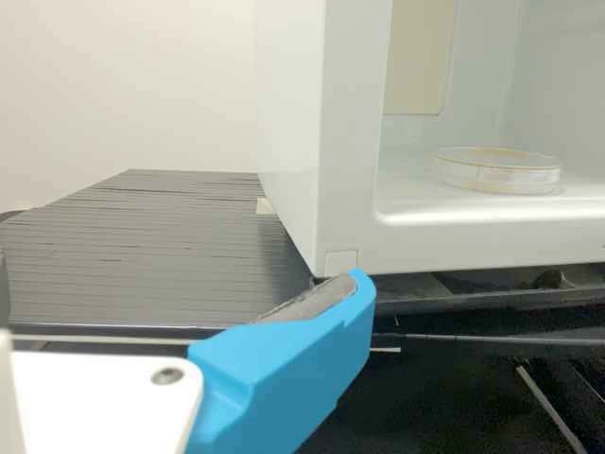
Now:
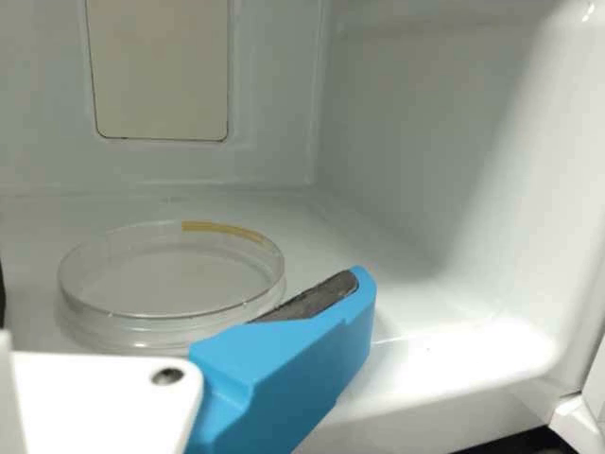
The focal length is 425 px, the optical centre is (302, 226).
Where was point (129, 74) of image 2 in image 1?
[385, 70]
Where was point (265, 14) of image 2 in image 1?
[476, 25]
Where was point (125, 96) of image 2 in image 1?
[381, 85]
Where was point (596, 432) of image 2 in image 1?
out of view
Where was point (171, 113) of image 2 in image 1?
[407, 95]
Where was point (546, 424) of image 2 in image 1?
out of view
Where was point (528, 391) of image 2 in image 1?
out of view
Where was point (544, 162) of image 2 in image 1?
out of view
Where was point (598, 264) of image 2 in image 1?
out of view
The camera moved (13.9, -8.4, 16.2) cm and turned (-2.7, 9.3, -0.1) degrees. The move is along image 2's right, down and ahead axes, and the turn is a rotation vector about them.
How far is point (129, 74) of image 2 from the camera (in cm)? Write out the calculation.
Same point in image 1: (385, 70)
Lens distortion: small
Corrected for the turn = (385, 70) rotated by (2.7, -9.3, 0.1) degrees = (316, 50)
Disparity in x = 316 - 129 = 187 px
Pixels from centre = 316 - 302 = 14 px
Depth = (focal length * move right - pixels from centre * move ahead) / disparity = (425 * 13.9 - 14 * 16.2) / 187 = (5907.5 - 226.8) / 187 = 5680.7 / 187 = 30.4 cm
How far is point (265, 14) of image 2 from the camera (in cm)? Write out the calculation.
Same point in image 1: (476, 25)
Lens distortion: small
Corrected for the turn = (476, 25) rotated by (2.7, -9.3, 0.1) degrees = (403, 11)
Disparity in x = 403 - 265 = 138 px
Pixels from centre = 403 - 302 = 101 px
Depth = (focal length * move right - pixels from centre * move ahead) / disparity = (425 * 13.9 - 101 * 16.2) / 138 = (5907.5 - 1636.2) / 138 = 4271.3 / 138 = 31.0 cm
